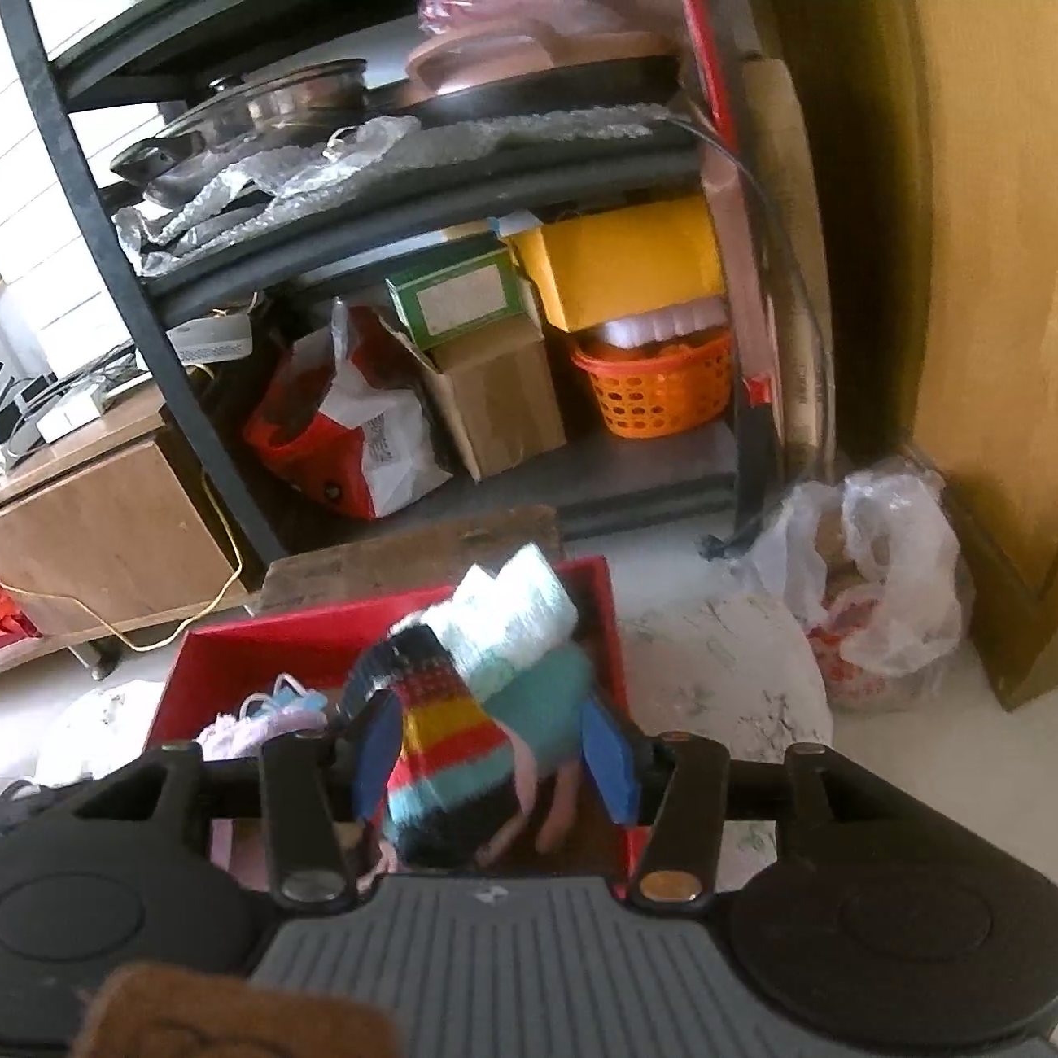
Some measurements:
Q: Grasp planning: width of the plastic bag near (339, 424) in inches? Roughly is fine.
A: 8
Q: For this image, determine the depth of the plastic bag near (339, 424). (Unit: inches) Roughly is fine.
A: 25
